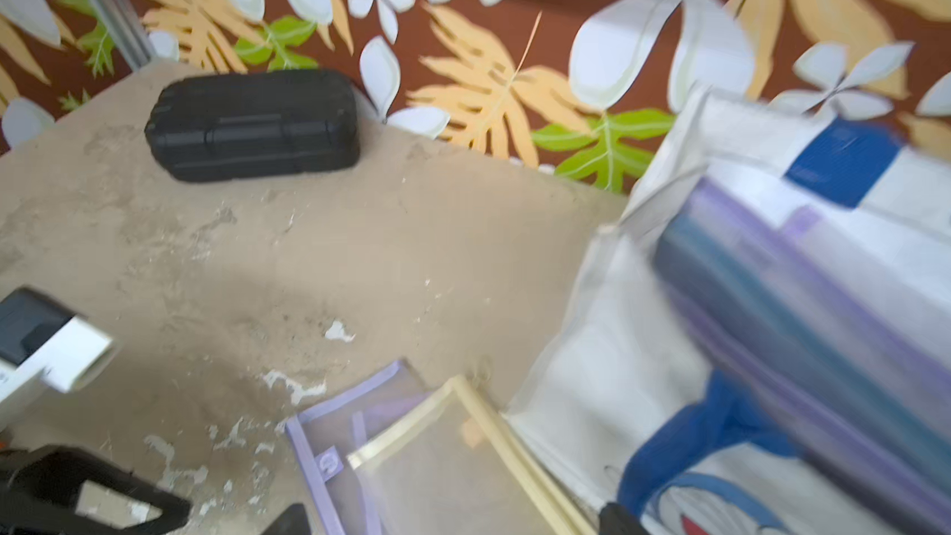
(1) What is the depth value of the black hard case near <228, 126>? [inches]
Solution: 17.8
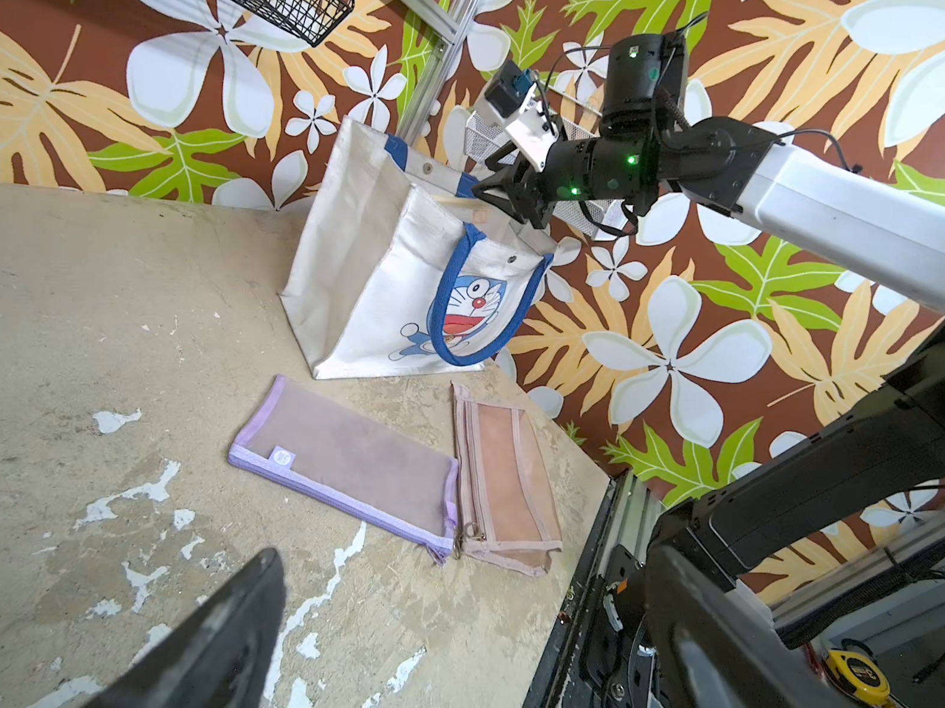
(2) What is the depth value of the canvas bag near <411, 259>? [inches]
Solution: 16.9
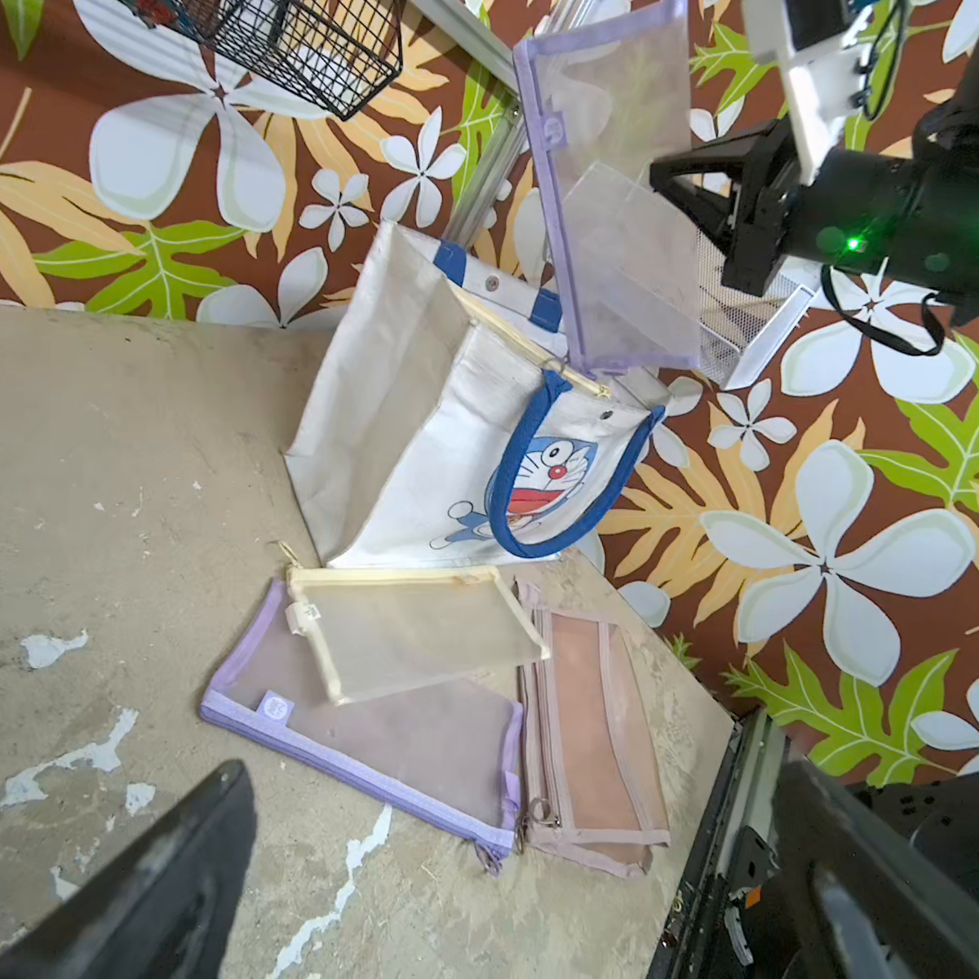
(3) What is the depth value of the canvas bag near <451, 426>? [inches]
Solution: 16.4
